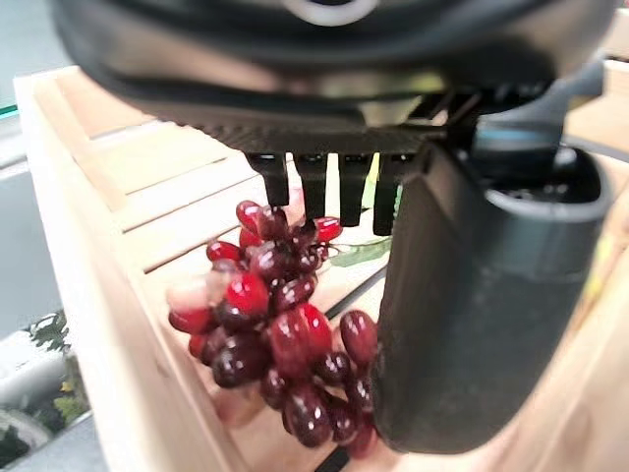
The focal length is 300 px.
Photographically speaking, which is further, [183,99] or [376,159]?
[376,159]

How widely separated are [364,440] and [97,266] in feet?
0.469

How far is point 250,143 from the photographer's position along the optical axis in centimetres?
7.6

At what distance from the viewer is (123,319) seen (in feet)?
0.318

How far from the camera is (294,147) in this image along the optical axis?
0.253 feet

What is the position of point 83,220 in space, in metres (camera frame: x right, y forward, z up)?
(-0.113, 0.135, 0.011)

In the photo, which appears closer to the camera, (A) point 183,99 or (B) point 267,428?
(A) point 183,99

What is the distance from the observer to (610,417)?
161 millimetres

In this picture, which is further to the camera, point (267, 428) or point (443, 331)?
point (267, 428)

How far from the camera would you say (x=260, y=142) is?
0.074 metres

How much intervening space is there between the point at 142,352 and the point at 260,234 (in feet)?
0.342

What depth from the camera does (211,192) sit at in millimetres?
322

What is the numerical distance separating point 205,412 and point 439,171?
156mm

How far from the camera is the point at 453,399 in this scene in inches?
2.72

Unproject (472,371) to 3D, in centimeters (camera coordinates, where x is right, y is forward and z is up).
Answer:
(3.0, 6.4, -2.7)

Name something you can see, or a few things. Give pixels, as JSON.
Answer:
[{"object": "red grapes", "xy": [284, 343]}]

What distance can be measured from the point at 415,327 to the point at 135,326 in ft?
0.321

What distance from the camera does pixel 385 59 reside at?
0.043 meters
